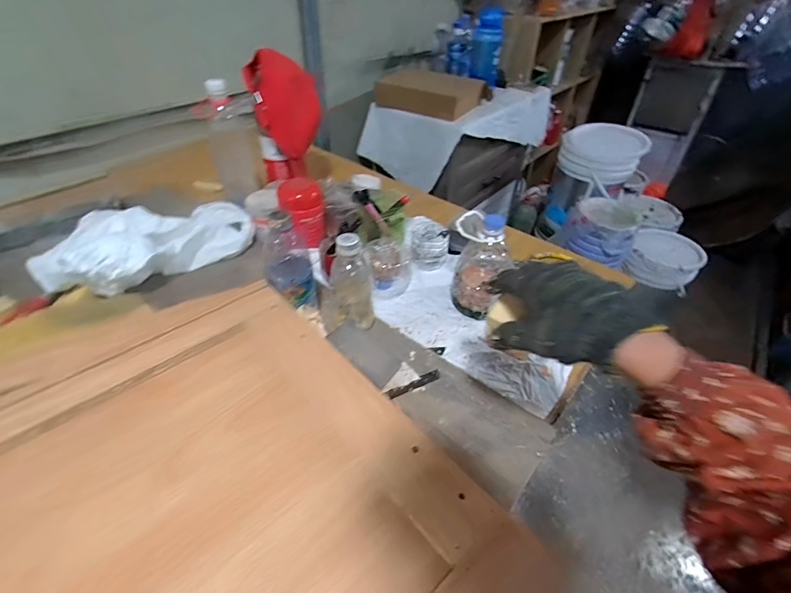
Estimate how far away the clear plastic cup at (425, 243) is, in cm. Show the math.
Opposite edges: (424, 216), (425, 271)
Real span ≈ 10.6 cm
Span in the image = √((425 − 424)² + (271 − 216)²) = 55 px
Focal length ≈ 400 px
Distance = focal length × real span / span in the image = 400 × 10.6 / 55 = 77.1 cm
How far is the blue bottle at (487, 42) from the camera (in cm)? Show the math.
Opposite edges: (493, 6), (482, 80)
Real span ≈ 27.6 cm
Span in the image = √((493 − 482)² + (80 − 6)²) = 75 px
Distance = focal length × real span / span in the image = 400 × 27.6 / 75 = 147.2 cm
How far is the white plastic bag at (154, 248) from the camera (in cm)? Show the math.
Opposite edges: (26, 262), (254, 238)
Real span ≈ 40.1 cm
Span in the image = √((254 − 26)² + (262 − 238)²) = 229 px
Distance = focal length × real span / span in the image = 400 × 40.1 / 229 = 70.0 cm
